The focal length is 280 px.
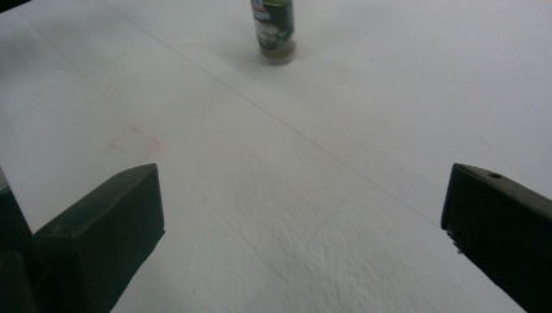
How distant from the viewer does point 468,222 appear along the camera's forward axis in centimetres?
8.1

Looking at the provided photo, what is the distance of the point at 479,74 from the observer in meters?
0.253

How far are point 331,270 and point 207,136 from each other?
0.148m

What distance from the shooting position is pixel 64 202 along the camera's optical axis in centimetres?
22.6

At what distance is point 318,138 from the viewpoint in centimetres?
23.4

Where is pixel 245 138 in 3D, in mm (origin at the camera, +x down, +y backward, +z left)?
(-15, -242, 26)

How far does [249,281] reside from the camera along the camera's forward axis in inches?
7.05

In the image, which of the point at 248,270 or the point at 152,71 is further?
the point at 152,71

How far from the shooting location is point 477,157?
208 millimetres

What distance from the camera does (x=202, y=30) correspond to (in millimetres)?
341

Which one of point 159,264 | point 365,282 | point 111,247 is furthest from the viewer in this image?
point 159,264

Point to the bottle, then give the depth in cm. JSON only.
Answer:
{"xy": [275, 30], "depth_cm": 25.7}

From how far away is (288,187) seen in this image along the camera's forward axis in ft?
0.697

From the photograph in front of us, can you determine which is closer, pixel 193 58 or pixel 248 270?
pixel 248 270

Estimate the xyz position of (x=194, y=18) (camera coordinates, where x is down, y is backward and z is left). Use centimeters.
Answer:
(-17.4, -35.7, 10.3)

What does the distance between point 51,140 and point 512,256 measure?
33.7 cm

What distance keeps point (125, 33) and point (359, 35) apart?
0.286 m

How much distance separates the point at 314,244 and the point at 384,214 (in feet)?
0.172
